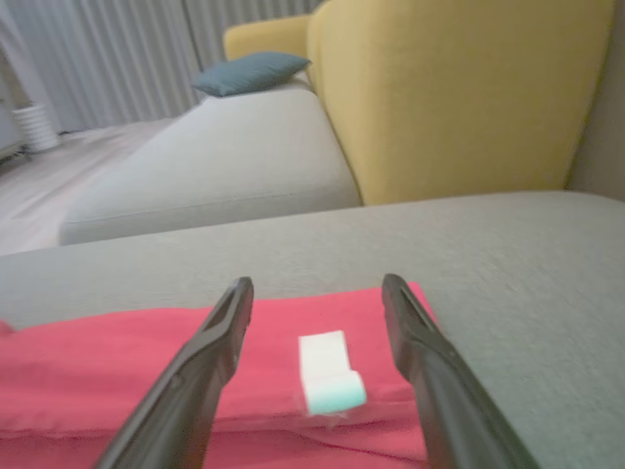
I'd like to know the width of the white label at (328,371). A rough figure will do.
The width across the white label at (328,371) works out to 26 mm.
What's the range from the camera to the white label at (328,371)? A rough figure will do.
The camera sees the white label at (328,371) at a depth of 165 mm.
